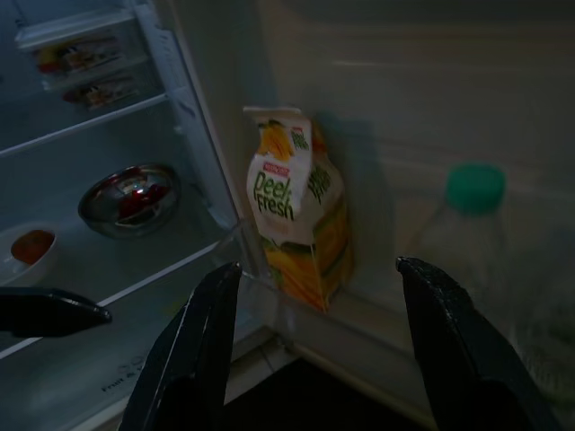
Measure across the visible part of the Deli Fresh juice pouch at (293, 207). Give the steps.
Real span ~ 8.0 cm
Edges: (254, 213), (343, 200)
Span in the image = sqrt((343 - 254)**2 + (213 - 200)**2) = 90 px
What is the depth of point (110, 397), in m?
0.501
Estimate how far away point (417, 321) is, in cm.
9.3
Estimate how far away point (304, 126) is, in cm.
26.5
